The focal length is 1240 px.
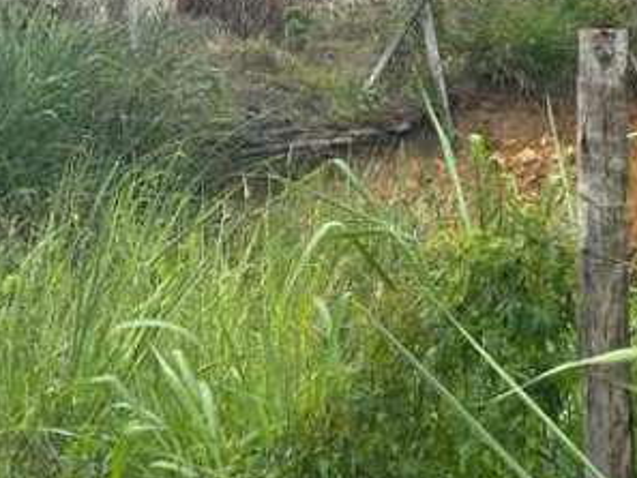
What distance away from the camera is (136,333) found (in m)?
3.55

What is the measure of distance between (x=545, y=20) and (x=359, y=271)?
7261mm

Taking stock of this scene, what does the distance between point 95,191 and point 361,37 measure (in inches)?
208

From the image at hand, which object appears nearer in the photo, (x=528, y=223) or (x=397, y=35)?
(x=528, y=223)

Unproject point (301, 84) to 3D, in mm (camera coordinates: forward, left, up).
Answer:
(9155, 127, 1143)

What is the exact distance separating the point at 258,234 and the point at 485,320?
6.86 feet

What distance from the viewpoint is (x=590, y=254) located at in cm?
219

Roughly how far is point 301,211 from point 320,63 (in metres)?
5.76

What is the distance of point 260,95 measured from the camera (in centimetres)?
857

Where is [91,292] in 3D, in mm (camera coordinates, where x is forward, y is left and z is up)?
(3666, 651, -151)

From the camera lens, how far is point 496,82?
1004 cm

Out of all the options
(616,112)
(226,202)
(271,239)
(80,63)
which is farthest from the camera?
(80,63)

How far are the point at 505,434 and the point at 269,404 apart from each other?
66 centimetres

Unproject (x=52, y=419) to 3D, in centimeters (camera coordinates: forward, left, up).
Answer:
(333, 68, -46)

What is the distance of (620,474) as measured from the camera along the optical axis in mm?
2124

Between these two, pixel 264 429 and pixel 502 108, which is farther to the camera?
pixel 502 108

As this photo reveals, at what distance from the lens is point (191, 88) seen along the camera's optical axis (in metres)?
7.55

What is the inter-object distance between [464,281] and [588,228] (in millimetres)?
376

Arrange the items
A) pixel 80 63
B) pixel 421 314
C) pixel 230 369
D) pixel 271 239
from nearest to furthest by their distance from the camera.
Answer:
pixel 421 314
pixel 230 369
pixel 271 239
pixel 80 63

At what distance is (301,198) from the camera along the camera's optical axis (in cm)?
455

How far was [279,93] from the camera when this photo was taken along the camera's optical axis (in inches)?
346

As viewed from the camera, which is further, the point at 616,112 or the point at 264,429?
the point at 264,429

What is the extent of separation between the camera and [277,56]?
9.90m
